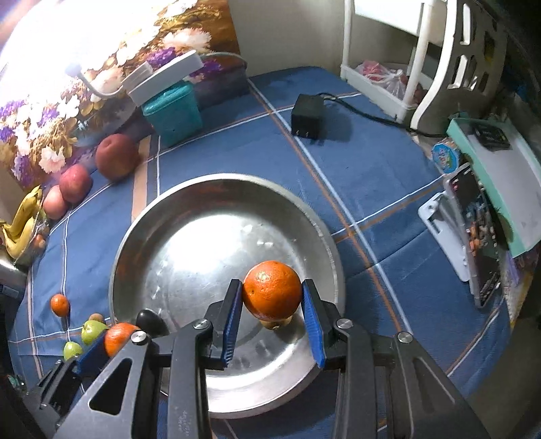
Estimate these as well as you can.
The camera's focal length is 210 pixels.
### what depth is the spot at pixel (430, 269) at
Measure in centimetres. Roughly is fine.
~18 cm

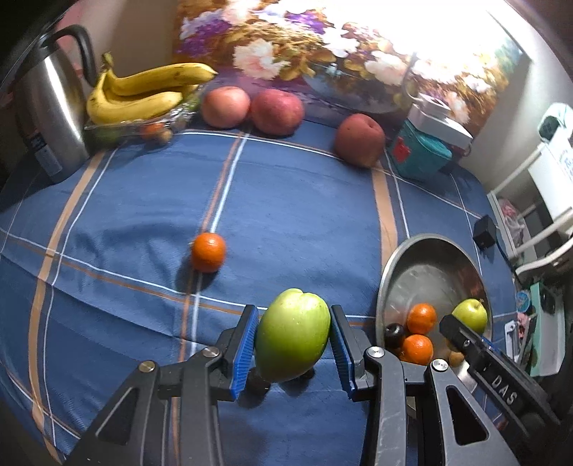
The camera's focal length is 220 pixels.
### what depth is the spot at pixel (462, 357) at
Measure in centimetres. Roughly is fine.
~19 cm

